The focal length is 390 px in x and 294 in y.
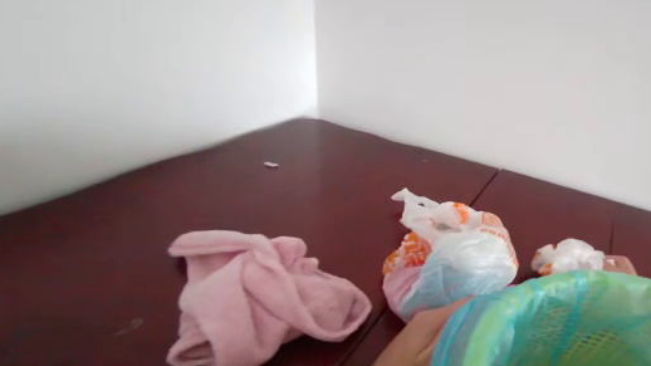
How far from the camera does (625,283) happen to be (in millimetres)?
264

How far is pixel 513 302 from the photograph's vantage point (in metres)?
0.253

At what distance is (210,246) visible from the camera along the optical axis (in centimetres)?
56.7

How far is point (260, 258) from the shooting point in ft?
1.612

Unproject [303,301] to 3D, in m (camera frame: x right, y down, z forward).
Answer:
(-0.022, 0.162, 0.440)

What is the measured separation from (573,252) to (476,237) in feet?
0.433

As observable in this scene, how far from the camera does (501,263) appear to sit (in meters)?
0.448

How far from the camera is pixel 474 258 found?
0.442 m

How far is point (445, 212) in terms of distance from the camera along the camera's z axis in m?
0.578

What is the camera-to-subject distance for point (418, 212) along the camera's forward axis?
22.46 inches

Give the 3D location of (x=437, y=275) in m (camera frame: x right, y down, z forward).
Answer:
(0.120, 0.143, 0.444)

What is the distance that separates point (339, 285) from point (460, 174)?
0.451 metres

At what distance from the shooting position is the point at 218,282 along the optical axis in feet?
1.579

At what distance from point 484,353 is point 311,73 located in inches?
38.54

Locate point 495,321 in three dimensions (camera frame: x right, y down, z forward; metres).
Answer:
(0.106, 0.125, 0.240)
